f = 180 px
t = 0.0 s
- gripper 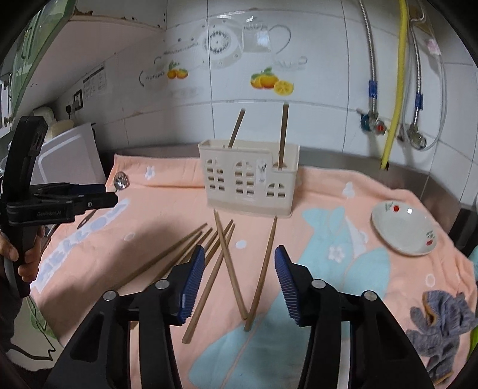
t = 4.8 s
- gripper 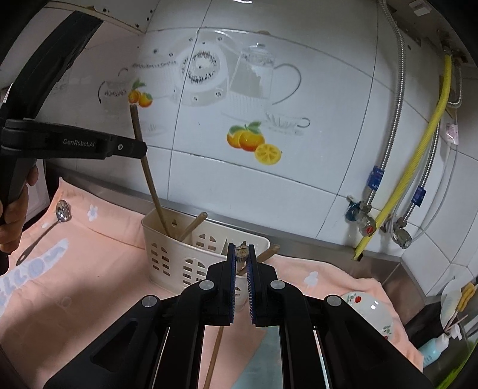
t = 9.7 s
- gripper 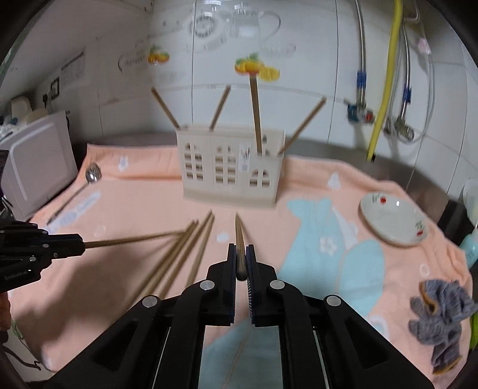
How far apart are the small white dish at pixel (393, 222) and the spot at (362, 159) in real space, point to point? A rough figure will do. It comes to 17 centimeters.
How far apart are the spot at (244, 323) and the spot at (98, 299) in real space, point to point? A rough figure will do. roughly 19 centimeters
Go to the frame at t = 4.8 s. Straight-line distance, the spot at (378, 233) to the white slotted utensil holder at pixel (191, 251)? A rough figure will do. They're about 42 centimeters apart.
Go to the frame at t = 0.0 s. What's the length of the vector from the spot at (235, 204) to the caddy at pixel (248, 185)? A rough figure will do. Estimated: 6 centimeters.
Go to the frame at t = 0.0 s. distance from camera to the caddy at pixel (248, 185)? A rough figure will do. Maybe 36 centimeters.
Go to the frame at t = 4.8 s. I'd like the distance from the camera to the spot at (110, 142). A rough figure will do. About 10 centimeters.
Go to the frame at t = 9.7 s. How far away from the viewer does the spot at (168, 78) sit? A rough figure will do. The camera is 35 centimeters from the spot at (168, 78).
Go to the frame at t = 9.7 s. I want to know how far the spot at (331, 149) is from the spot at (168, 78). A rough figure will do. They're about 43 centimeters apart.
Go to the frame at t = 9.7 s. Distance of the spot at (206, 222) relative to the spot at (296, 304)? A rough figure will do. roughly 26 centimeters
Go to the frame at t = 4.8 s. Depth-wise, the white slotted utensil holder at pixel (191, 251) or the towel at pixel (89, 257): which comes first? The white slotted utensil holder is in front.
